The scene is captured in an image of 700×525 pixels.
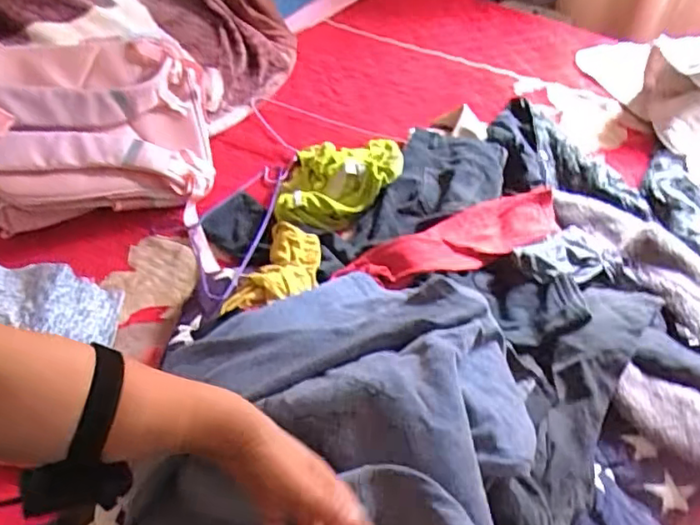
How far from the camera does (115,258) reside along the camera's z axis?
3.515 feet

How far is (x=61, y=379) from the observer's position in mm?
378

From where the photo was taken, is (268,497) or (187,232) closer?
(268,497)

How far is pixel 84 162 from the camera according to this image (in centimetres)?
101.3

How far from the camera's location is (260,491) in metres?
0.472

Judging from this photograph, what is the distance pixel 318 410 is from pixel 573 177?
89.1 centimetres

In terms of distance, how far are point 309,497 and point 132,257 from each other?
74.1 cm

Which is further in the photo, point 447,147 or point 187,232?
point 447,147

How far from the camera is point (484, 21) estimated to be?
157.6 cm

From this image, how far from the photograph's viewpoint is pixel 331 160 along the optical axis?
111.2 centimetres

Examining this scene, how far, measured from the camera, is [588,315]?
90.3 centimetres

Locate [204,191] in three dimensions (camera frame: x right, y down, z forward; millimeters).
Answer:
(-269, -132, 1122)

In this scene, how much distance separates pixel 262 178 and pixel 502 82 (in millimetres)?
682

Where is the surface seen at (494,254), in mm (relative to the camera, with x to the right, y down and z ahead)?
(244, -13, 1023)

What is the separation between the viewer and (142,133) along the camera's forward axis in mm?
1080

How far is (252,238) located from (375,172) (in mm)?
253

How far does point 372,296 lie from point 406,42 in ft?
3.177

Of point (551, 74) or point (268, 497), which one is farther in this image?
point (551, 74)

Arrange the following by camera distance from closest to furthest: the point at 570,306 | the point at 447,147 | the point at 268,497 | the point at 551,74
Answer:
the point at 268,497, the point at 570,306, the point at 447,147, the point at 551,74

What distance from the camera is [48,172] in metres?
0.996

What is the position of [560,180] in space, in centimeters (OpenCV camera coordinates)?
(44.5, -17.4, 128.5)

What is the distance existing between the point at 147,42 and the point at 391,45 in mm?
688

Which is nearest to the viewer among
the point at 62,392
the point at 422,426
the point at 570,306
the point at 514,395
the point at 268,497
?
the point at 62,392
